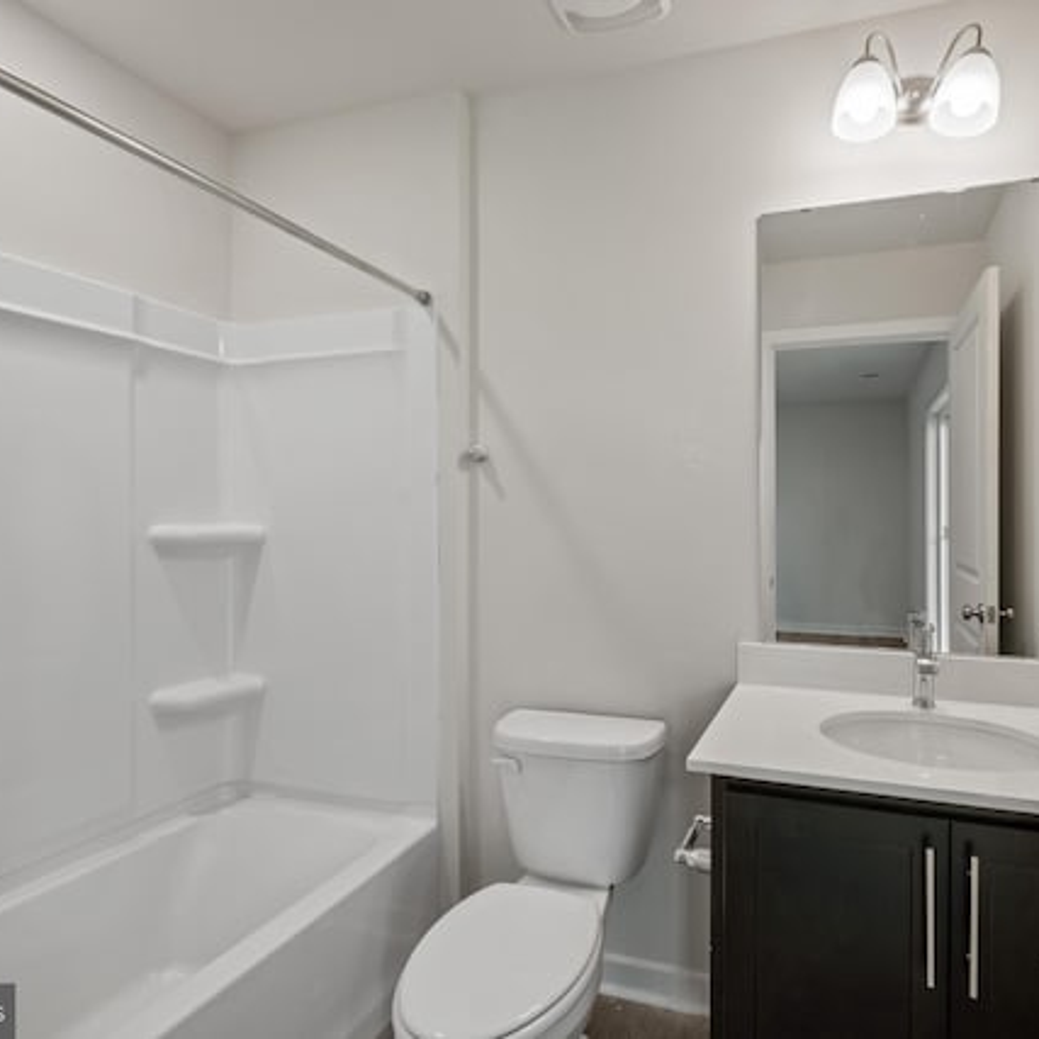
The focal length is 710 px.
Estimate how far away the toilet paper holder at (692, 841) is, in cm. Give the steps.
Edge pixels: (700, 813), (700, 873)
Physical size ≈ 13.6 cm
Apparent size = 873 − 813 = 60 px
Depth = focal length × physical size / apparent size = 710 × 13.6 / 60 = 160.9 cm
